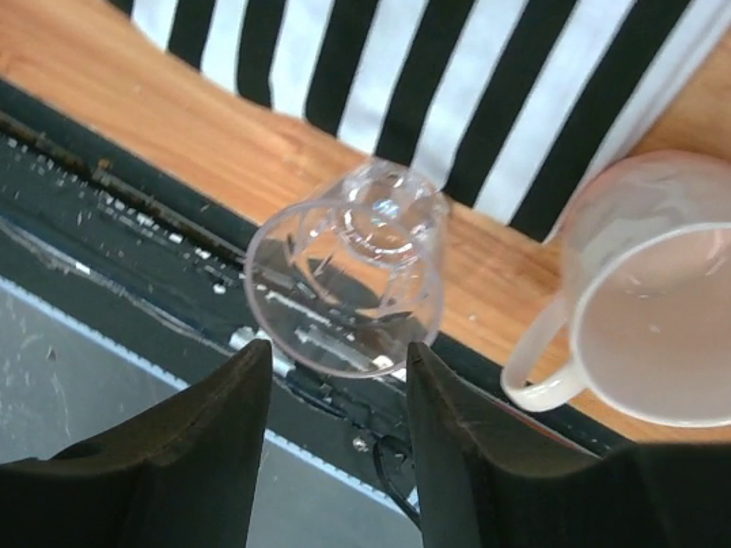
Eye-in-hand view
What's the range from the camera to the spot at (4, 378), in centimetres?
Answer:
45.8 centimetres
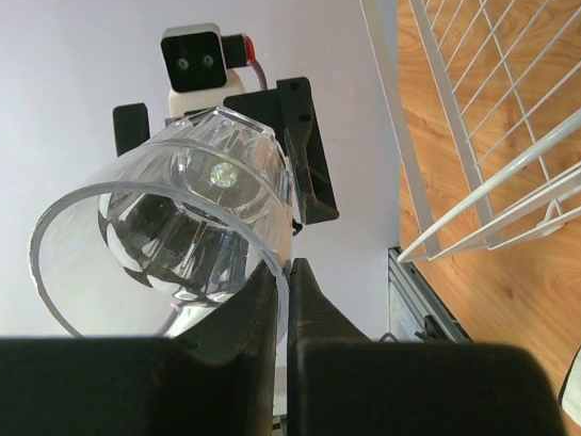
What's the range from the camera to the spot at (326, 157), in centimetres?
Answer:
77.5 centimetres
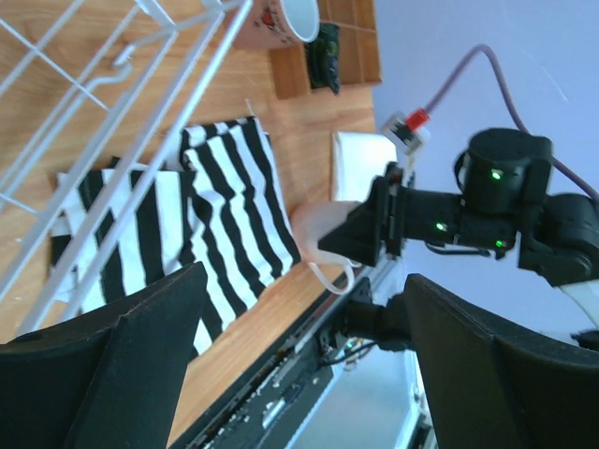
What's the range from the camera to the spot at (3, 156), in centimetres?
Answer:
23.9 centimetres
